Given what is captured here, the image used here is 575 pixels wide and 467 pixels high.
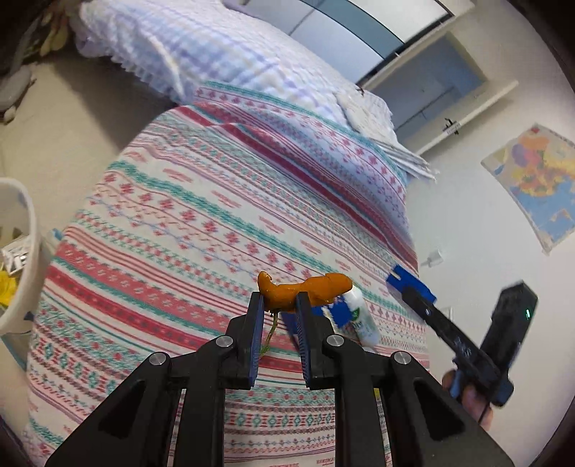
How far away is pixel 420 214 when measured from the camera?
1520mm

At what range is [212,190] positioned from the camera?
0.907ft

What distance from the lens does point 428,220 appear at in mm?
1407

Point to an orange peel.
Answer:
(306, 289)

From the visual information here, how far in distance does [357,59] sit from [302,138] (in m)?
2.12

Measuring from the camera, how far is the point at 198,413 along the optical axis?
0.04 metres

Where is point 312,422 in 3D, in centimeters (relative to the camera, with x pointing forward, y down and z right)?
(21.2, 22.5, 3.9)

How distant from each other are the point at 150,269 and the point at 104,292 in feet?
0.18

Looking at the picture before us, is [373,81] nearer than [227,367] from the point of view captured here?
No

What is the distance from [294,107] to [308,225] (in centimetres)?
23.1

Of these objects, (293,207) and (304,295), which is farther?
(293,207)

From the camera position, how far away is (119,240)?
0.18m

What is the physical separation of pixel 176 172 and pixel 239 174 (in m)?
0.10

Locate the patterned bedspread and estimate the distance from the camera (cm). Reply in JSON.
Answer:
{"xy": [180, 216], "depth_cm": 23.5}

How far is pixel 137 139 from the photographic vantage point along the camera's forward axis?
246 millimetres

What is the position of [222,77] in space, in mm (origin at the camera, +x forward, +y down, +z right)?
(362, -349, -123)

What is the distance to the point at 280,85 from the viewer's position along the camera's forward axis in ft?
1.24

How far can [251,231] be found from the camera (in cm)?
28.6

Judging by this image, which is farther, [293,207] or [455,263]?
[455,263]
